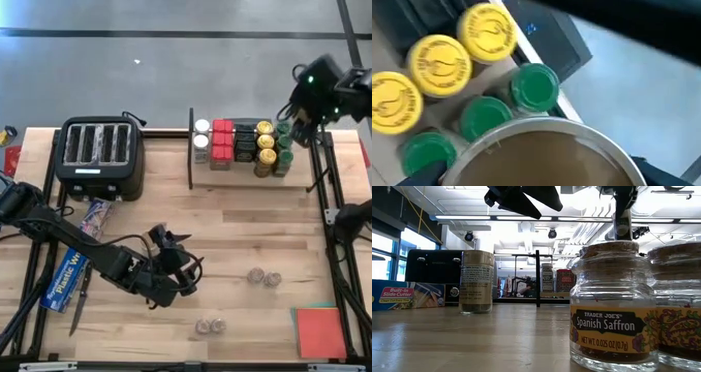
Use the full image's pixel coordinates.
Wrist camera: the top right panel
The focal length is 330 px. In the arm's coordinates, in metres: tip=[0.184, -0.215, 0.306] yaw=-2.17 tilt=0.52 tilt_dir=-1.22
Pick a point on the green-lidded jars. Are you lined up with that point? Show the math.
Green-lidded jars: at (509, 98)
Going straight down, the gripper lands at: (538, 174)
Offset right in the image ≈ 0.049 m (as if seen from straight overhead; perspective puts the point's pixel left of the landing spot)
Offset up in the image ≈ 0.048 m
Image right, in the arm's axes = (cos(yaw), sin(yaw)) = (cos(-2.17), sin(-2.17)) = (-0.564, -0.826)
Image up, in the arm's axes = (-sin(yaw), cos(yaw)) = (0.826, -0.564)
Move = offset right * image right + offset up * image up = 0.049 * (-0.564, -0.826) + 0.048 * (0.826, -0.564) = (0.012, -0.068) m
Target = tip + move = (0.184, -0.215) + (0.012, -0.068) = (0.196, -0.283) m
Length of the move = sqrt(0.012^2 + (-0.068)^2) = 0.069 m
Lined up (within 0.02 m)? 0.069 >= 0.02, so no
